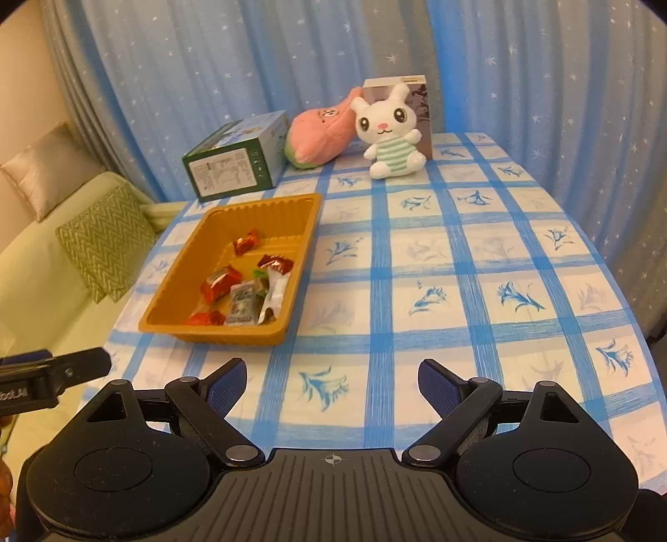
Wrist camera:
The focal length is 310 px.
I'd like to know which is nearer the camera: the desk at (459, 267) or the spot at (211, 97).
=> The desk at (459, 267)
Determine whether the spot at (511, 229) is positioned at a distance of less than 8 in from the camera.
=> No
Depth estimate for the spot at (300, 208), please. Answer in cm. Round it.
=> 49 cm
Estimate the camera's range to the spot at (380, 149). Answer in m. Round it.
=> 0.56 m
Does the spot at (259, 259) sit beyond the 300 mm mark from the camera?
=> Yes
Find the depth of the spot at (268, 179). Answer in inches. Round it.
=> 25 in
